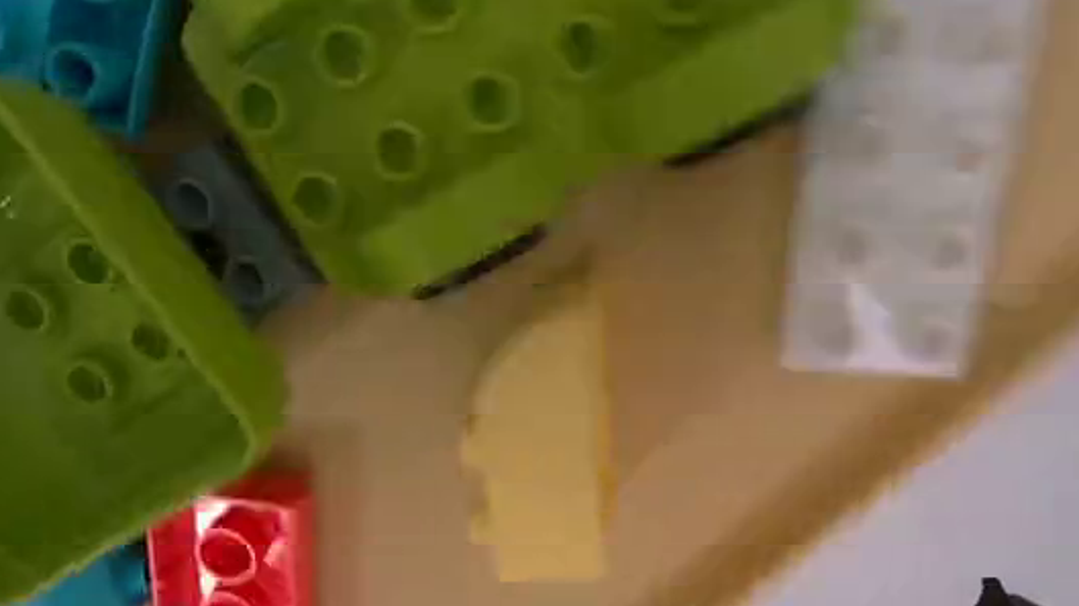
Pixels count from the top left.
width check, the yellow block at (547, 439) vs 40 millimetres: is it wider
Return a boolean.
false
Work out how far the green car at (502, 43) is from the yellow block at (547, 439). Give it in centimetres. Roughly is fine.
6 centimetres
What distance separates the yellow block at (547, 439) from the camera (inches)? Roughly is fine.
5 inches
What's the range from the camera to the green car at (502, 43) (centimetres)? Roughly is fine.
12 centimetres
